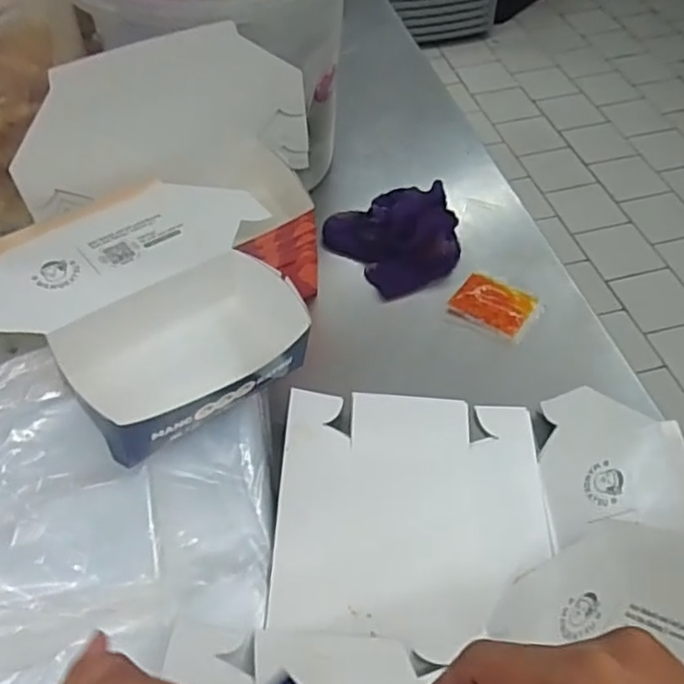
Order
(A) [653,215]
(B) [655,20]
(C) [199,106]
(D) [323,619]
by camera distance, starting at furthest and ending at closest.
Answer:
(B) [655,20] > (A) [653,215] > (C) [199,106] > (D) [323,619]

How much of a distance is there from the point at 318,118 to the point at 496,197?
0.24 metres

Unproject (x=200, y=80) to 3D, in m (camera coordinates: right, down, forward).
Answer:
(-0.127, -0.236, 0.593)

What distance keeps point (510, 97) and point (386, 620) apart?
199.8cm

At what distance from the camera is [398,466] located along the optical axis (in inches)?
22.74

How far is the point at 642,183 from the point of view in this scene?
6.385 feet

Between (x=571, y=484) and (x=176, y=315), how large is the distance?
36.5 cm

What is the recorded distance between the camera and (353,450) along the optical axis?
58.2cm

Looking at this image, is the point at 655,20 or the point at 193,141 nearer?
the point at 193,141

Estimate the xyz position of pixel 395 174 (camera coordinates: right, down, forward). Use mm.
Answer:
(69, -216, 853)

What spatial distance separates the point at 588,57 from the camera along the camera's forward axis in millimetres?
2307

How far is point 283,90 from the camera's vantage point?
0.65 m

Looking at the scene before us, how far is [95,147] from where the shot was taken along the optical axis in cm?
57.2

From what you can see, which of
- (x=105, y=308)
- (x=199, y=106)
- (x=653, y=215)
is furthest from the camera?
(x=653, y=215)

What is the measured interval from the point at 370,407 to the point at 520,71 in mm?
1992

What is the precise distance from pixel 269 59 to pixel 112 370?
32.7cm

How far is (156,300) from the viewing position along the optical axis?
0.56 metres

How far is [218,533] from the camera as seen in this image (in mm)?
512

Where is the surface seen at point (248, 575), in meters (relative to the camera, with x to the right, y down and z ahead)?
(-0.070, 0.174, 0.492)

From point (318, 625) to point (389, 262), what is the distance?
384 millimetres

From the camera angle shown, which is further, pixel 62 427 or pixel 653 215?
pixel 653 215

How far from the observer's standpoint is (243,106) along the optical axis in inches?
25.15

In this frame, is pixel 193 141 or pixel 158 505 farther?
pixel 193 141
